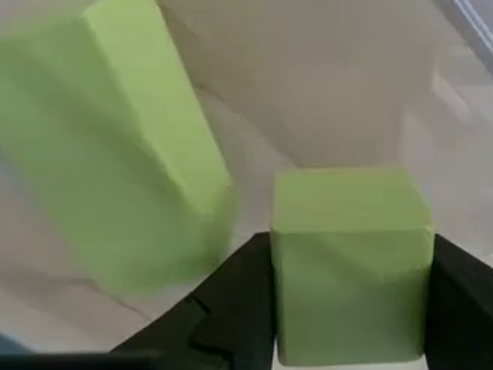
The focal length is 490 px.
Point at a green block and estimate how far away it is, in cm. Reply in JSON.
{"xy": [352, 232], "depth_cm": 8.0}
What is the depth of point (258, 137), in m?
0.128
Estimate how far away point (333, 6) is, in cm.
10.9
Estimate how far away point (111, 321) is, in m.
0.169
